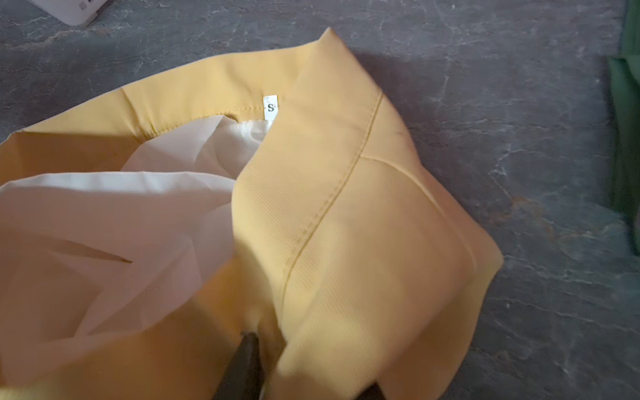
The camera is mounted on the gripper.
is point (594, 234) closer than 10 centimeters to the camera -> no
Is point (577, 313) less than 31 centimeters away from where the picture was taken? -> yes
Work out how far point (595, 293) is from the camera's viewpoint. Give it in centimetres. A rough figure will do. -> 19
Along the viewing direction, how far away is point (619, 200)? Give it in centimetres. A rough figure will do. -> 20
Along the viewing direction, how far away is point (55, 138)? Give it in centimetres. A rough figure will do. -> 19
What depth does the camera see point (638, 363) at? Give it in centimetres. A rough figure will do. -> 18
